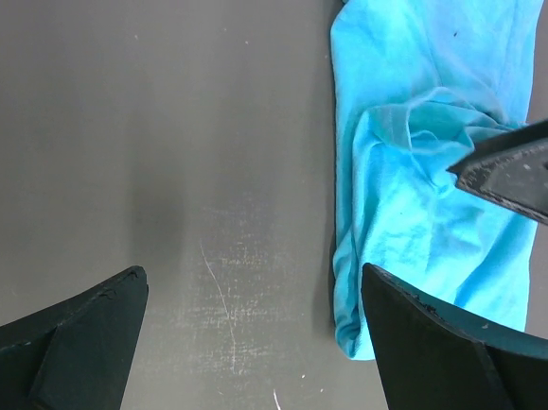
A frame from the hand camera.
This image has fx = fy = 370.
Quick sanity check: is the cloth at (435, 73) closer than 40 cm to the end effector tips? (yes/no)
yes
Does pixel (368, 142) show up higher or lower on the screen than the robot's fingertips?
higher
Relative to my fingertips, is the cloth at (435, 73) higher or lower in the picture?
higher
